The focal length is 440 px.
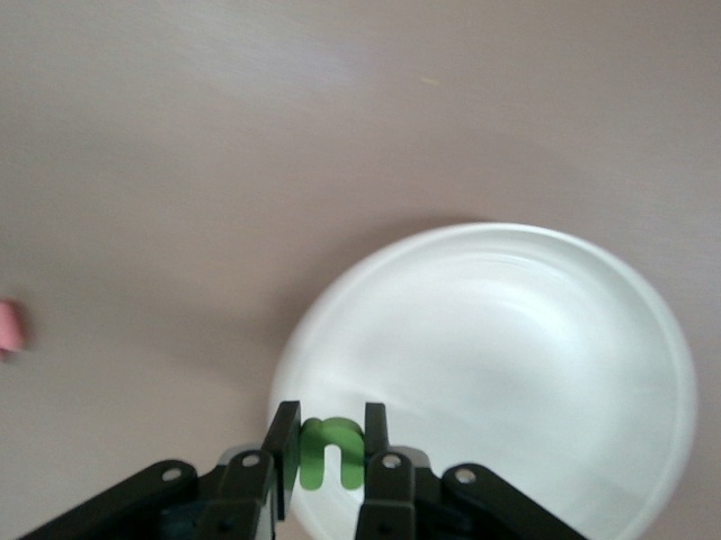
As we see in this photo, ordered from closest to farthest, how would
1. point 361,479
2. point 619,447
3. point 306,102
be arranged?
point 361,479, point 306,102, point 619,447

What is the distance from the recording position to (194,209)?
216mm

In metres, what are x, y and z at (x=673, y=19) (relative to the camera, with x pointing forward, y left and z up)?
(0.202, -0.145, 0.118)

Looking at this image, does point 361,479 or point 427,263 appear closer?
point 361,479

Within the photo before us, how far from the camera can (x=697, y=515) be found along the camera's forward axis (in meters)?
0.246

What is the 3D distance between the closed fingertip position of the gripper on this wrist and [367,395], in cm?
6.4

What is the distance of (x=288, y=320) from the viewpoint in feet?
0.740

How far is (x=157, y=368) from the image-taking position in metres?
0.230

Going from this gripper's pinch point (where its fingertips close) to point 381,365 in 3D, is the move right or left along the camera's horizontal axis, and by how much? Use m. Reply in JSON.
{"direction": "right", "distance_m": 0.020}

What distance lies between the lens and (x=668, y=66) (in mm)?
205

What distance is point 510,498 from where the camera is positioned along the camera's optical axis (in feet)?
0.332

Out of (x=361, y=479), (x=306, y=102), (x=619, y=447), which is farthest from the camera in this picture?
(x=619, y=447)

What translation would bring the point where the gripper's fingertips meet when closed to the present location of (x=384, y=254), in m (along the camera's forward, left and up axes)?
(0.032, -0.020, 0.067)

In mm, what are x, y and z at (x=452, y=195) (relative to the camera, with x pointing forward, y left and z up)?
(215, -44, 38)

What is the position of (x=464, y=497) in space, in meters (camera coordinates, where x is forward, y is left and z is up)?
(0.102, -0.024, -0.053)

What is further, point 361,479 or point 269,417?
point 269,417

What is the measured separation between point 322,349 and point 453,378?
70mm

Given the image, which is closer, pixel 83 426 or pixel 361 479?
pixel 361 479

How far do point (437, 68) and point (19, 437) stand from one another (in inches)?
11.54

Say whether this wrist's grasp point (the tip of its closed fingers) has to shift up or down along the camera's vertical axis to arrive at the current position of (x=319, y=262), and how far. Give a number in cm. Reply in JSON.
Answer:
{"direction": "up", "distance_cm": 6.4}

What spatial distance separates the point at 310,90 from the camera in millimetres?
206

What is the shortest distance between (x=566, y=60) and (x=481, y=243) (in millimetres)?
96

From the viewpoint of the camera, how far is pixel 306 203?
0.215 m

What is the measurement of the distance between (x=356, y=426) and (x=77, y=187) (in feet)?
0.589

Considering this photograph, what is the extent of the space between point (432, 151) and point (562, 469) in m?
0.183

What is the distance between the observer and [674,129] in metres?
0.210

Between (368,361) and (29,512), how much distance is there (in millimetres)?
213
